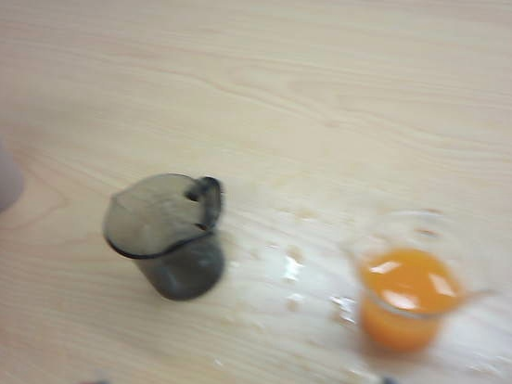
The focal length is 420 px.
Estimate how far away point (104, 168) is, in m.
0.346
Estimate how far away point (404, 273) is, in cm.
22.3
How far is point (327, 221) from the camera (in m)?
0.295
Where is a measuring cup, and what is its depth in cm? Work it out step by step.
Location: (160, 223)
Edges: (161, 175), (165, 297)
Apparent span = sqrt((165 - 161)^2 + (297 - 175)^2) = 122 px
Actual span ≈ 7.7 cm
Depth = focal length * actual span / apparent span = 420 * 7.7 / 122 = 26.5 cm
